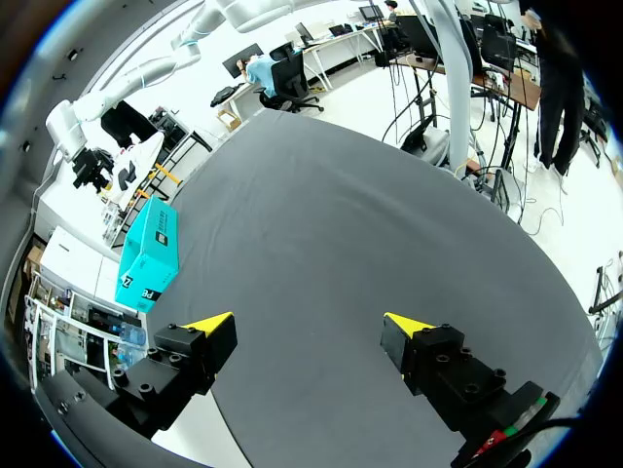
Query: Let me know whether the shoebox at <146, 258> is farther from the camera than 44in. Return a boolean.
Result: false
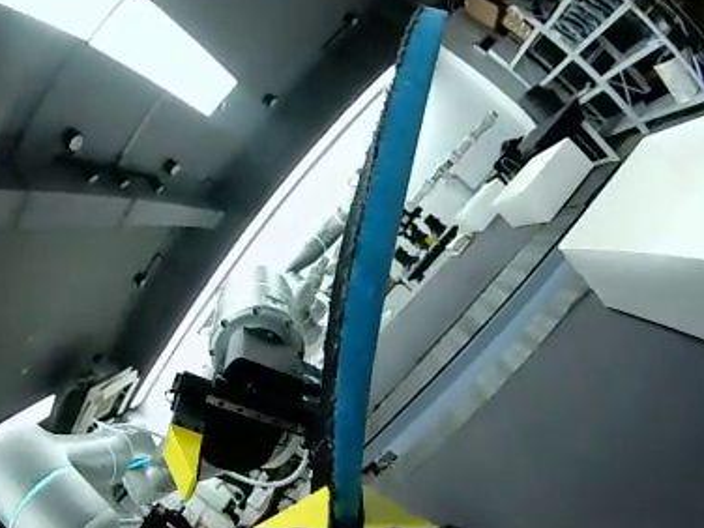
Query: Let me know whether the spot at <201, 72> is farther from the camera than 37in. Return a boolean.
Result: true
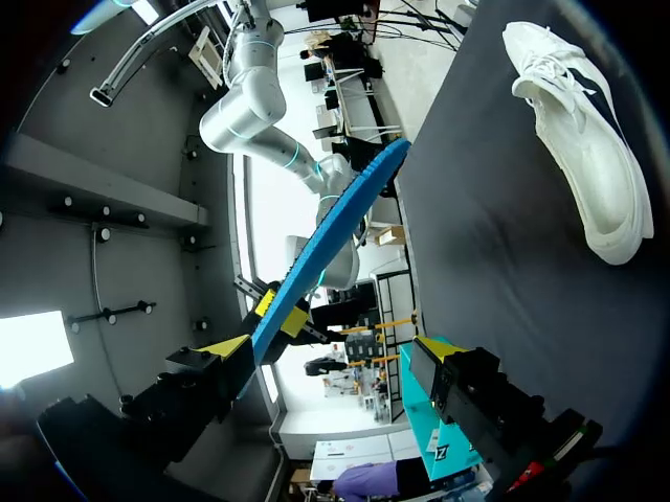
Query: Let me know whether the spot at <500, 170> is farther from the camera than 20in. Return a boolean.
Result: false
